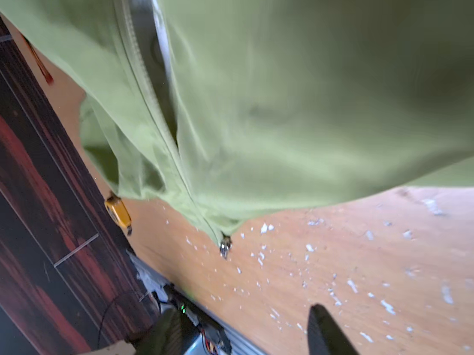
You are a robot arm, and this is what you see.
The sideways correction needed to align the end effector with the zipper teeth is 6.5 centimetres left.
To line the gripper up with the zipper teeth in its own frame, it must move 5.8 centimetres up.
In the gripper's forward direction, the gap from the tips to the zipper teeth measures 13.2 centimetres.
